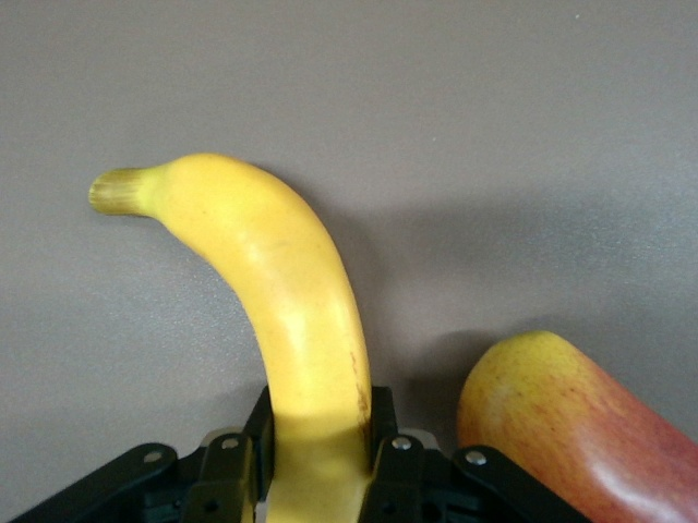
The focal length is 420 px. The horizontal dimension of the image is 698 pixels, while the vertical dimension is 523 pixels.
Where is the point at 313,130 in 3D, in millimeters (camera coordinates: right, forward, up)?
(-16, 170, 55)

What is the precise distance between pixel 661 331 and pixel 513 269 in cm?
5.9

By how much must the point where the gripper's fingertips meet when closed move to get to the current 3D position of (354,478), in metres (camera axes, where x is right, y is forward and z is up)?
(0.011, -0.035, -0.003)

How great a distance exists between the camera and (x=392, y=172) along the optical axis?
0.17 m

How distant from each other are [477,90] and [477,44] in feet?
0.06

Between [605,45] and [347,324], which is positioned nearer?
[347,324]

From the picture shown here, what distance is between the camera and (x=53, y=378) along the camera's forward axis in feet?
0.58

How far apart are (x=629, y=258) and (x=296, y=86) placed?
0.481 feet

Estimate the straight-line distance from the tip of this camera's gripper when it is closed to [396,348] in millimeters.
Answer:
41

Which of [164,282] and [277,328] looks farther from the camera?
[164,282]

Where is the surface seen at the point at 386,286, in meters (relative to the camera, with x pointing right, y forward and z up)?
(0.013, 0.167, -0.008)

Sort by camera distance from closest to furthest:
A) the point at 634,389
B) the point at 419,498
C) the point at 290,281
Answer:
the point at 419,498, the point at 290,281, the point at 634,389

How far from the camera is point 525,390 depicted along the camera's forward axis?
0.12m

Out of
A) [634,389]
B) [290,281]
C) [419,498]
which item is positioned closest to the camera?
[419,498]

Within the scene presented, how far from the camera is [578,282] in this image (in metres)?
0.16

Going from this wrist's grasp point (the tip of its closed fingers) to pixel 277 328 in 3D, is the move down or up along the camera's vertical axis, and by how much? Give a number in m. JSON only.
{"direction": "up", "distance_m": 0.043}

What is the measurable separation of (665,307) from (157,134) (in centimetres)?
21.2

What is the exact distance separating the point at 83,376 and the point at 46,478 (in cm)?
4.6

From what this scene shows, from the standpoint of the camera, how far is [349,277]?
168 mm

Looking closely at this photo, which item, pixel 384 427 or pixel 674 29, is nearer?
pixel 384 427

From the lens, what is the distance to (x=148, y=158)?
174 mm

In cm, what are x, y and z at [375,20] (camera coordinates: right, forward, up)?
(0.9, 16.9, 9.9)

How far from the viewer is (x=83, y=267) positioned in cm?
17.5

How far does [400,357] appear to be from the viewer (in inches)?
6.52

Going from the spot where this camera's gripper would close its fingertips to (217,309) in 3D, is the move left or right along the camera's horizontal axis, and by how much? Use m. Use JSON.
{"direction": "left", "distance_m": 0.044}

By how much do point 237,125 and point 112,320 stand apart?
9.6 cm

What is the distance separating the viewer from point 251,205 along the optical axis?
0.13 metres
